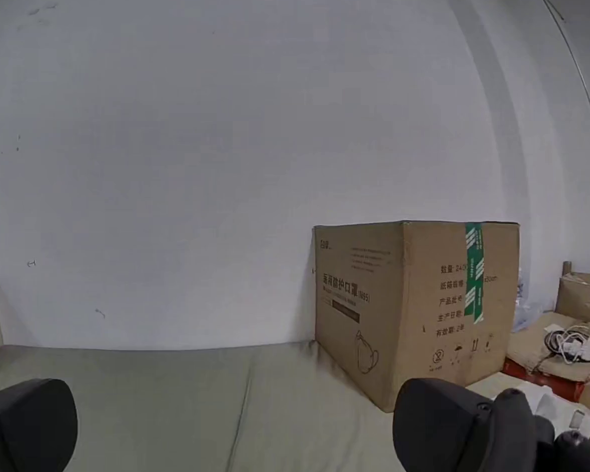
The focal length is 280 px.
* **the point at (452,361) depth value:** 0.69 meters
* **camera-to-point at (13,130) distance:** 0.80 meters
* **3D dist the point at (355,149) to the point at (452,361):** 0.96 meters
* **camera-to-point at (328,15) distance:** 1.26 meters
